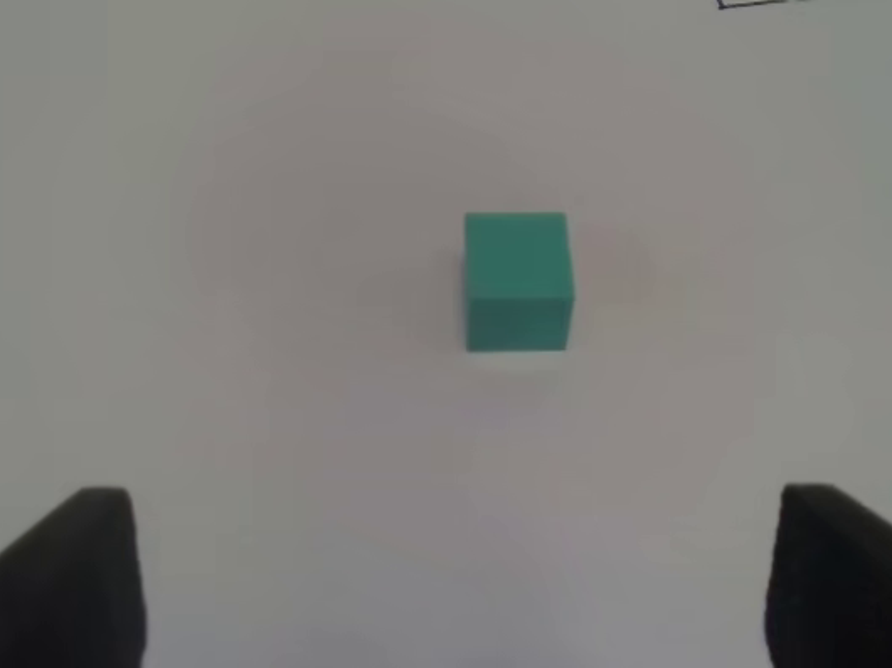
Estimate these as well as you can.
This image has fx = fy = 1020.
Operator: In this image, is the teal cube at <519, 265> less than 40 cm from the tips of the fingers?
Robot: yes
